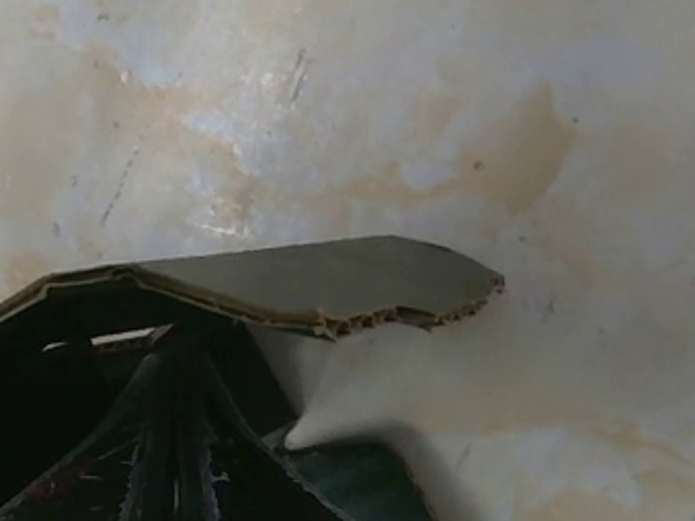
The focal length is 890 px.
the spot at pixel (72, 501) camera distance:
3.3 inches
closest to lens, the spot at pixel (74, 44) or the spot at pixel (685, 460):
the spot at pixel (685, 460)
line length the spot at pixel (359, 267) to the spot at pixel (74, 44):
3.5 inches
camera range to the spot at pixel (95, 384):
5.2 inches
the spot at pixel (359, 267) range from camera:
5.6 inches
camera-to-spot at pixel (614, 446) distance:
5.7 inches
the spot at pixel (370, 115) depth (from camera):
6.3 inches
